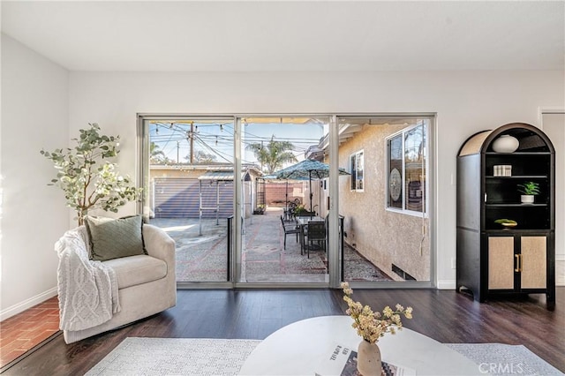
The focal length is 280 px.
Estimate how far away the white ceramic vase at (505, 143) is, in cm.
303.1
